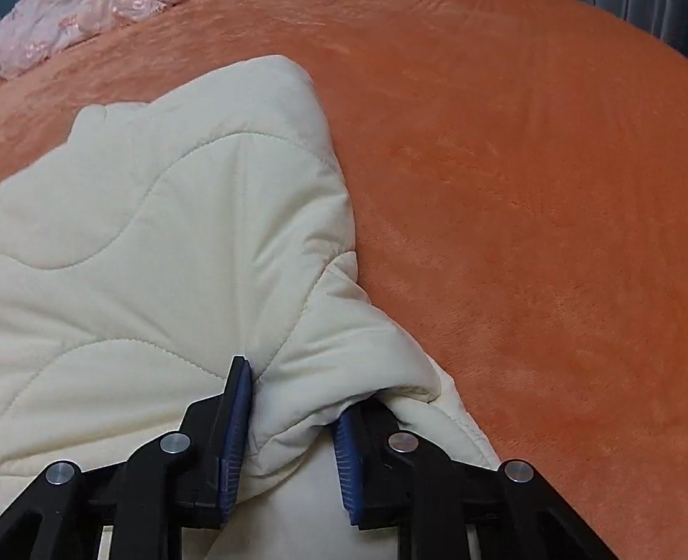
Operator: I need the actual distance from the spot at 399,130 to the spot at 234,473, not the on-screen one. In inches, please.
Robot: 8.7 inches
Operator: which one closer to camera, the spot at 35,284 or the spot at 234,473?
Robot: the spot at 234,473
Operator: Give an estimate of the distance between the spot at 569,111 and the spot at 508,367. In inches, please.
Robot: 9.7 inches
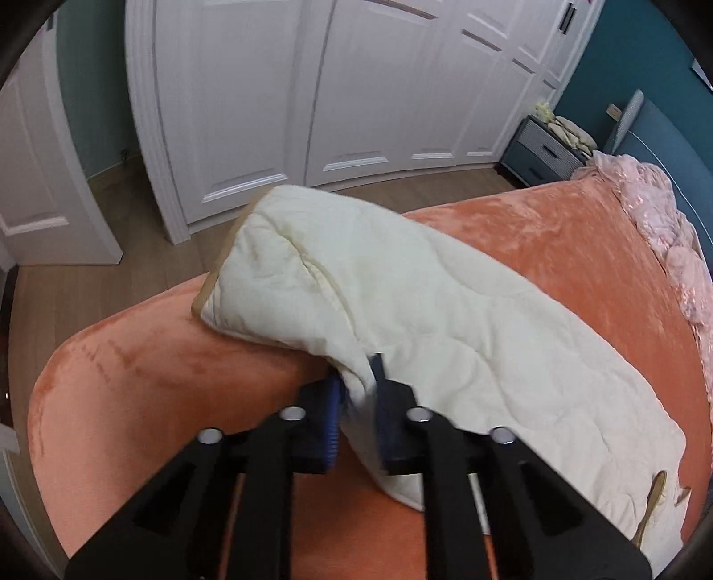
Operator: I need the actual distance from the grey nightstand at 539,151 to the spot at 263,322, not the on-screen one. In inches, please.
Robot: 65.0 inches
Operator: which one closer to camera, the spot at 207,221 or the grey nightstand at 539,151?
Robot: the spot at 207,221
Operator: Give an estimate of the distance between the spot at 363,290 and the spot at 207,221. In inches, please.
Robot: 31.1 inches
